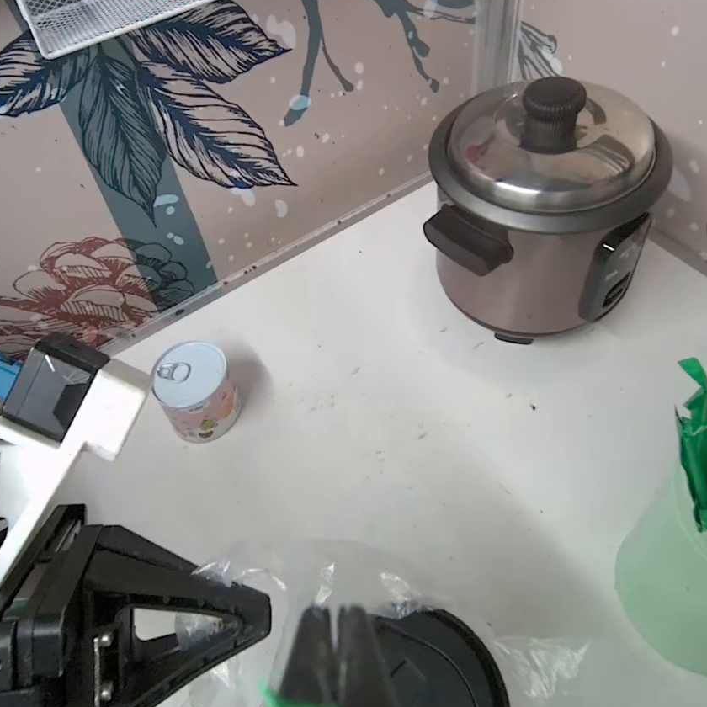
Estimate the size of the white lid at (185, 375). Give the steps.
Actual size ≈ 7.0 cm
Edge pixels: (160, 401), (215, 346)
Apparent size = sqrt((215 - 160)^2 + (401 - 346)^2) = 78 px
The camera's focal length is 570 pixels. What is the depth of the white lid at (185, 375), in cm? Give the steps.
Depth = focal length * actual size / apparent size = 570 * 7.0 / 78 = 51.2 cm
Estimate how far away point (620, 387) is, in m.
0.549
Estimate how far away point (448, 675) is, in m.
0.259
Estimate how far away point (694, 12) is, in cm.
55.9
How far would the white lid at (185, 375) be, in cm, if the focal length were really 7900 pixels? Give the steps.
Depth = focal length * actual size / apparent size = 7900 * 7.0 / 78 = 709.0 cm
